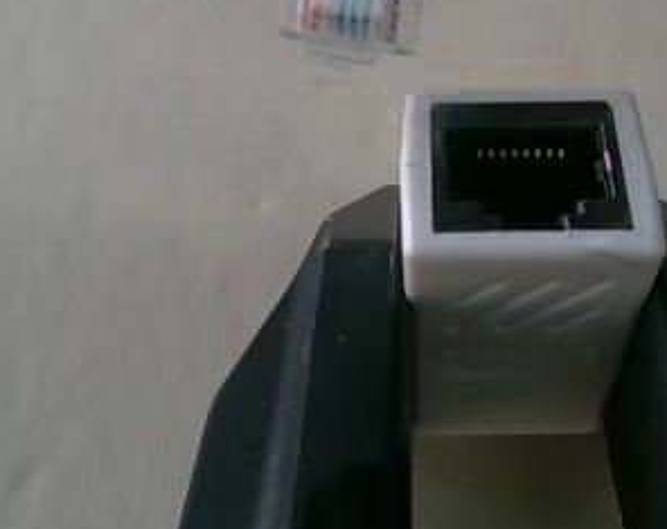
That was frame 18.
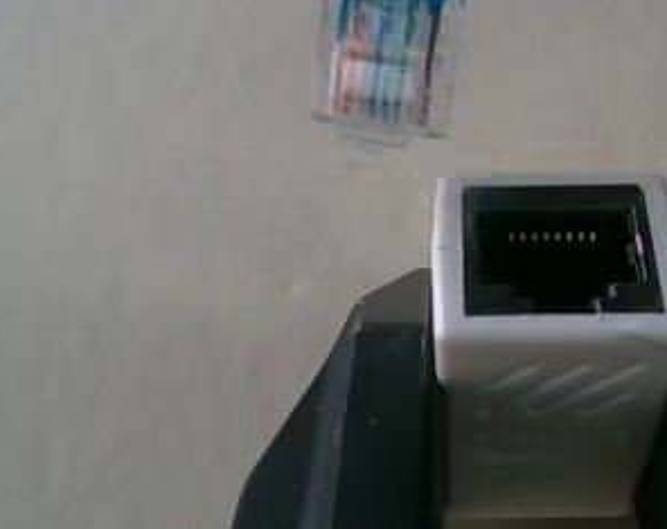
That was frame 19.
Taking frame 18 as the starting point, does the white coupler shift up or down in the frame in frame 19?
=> down
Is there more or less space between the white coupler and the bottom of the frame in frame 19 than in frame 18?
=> less
